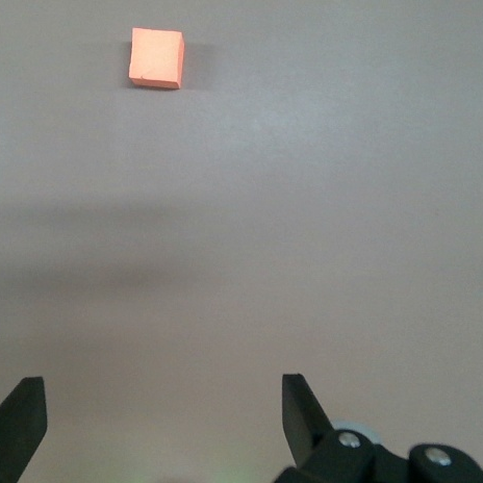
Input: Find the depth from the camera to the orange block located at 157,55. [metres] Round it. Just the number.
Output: 0.52
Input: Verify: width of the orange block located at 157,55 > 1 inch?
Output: Yes.
